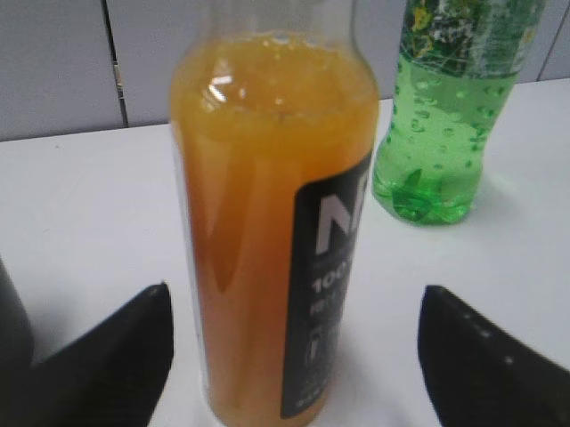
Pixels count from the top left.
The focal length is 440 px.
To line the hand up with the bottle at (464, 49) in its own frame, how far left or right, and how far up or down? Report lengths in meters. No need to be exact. right: 0.08m; up: 0.07m
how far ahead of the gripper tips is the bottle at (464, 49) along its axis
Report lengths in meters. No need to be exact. 0.11m
